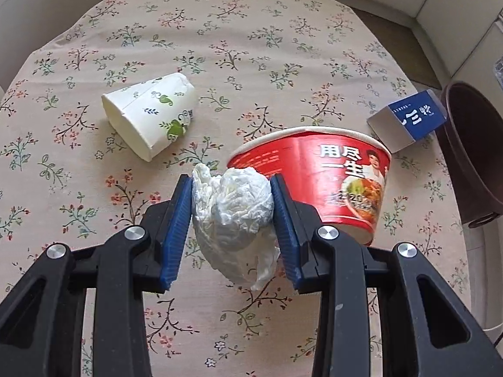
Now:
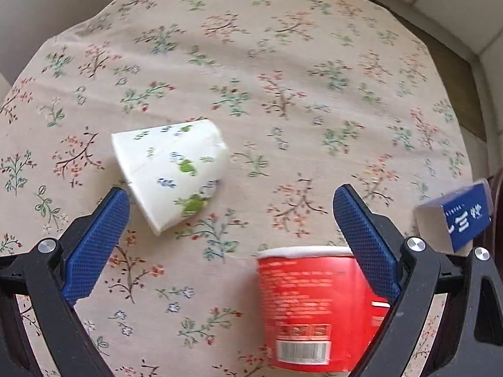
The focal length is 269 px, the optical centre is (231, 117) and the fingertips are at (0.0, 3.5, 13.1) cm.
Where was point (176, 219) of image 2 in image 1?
[163, 142]
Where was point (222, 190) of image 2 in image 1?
[196, 124]
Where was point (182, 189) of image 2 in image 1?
[164, 115]
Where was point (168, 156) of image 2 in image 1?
[150, 94]
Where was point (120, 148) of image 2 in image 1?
[112, 98]
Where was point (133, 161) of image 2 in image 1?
[123, 102]
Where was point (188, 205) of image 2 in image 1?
[170, 128]
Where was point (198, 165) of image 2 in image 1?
[173, 98]
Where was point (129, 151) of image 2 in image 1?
[119, 98]
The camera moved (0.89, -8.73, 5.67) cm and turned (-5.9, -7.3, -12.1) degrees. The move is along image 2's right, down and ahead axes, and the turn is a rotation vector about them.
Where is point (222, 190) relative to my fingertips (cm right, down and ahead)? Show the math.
Match in image 1: (196, 124)
Lens distortion: small
With the camera's turn undone = (196, 124) rotated by (5.9, 7.3, 12.1) degrees = (232, 93)
Disparity in y = 93 - 190 = -97 px
Pixels from centre = 93 - 117 = -24 px
Depth = (focal length × move down - pixels from centre × move ahead) / disparity = (269 × (-8.73) - (-24) × 5.67) / (-97) = (-2348.37 - (-136.08)) / (-97) = -2212.29 / (-97) = 22.8 cm
Right of the camera = (x - centre x) × depth / focal length = (222 - 231) × 22.8 / 269 = -0.8 cm
Down from the camera = (y - centre y) × depth / focal length = (190 - 117) × 22.8 / 269 = 6.2 cm
Offset = (right, down, depth) - fingertips = (-0.8, 6.2, 22.8) - (0.0, 3.5, 13.1) = (-0.8, 2.7, 9.7) cm
Would the fingertips close on that exact spot? no
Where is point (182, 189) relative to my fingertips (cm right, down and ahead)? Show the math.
Match in image 1: (164, 115)
Lens distortion: small
With the camera's turn undone = (164, 115) rotated by (5.9, 7.3, 12.1) degrees = (204, 77)
Disparity in y = 77 - 189 = -112 px
Pixels from centre = 77 - 117 = -40 px
Depth = (focal length × move down - pixels from centre × move ahead) / disparity = (269 × (-8.73) - (-40) × 5.67) / (-112) = (-2348.37 - (-226.8)) / (-112) = -2121.57 / (-112) = 18.9 cm
Right of the camera ≈ -3.6 cm
Down from the camera ≈ 5.2 cm
Offset = (right, down, depth) - fingertips = (-3.6, 5.2, 18.9) - (0.0, 3.5, 13.1) = (-3.6, 1.7, 5.8) cm
Would the fingertips close on that exact spot? no
